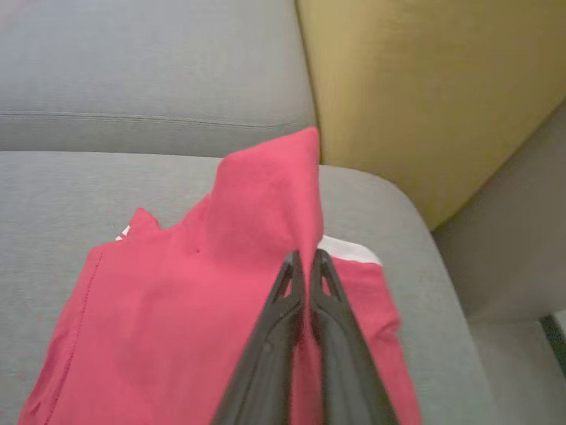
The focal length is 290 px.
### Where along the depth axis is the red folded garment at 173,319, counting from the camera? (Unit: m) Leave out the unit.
0.200

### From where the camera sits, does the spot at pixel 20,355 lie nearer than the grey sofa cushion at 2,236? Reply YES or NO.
YES

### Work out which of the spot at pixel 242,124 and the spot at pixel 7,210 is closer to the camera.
spot at pixel 7,210

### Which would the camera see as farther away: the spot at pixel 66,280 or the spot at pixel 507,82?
spot at pixel 507,82

